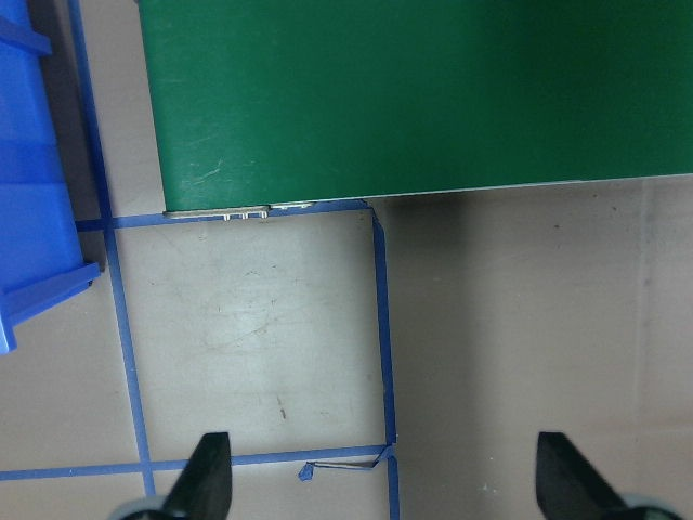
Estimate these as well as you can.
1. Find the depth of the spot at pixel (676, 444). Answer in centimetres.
Depth: 49.1 centimetres.
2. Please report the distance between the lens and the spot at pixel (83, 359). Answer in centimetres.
Its depth is about 46.4 centimetres.
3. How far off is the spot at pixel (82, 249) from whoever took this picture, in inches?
It's about 17.5 inches away.
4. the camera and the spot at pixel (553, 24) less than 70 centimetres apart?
yes
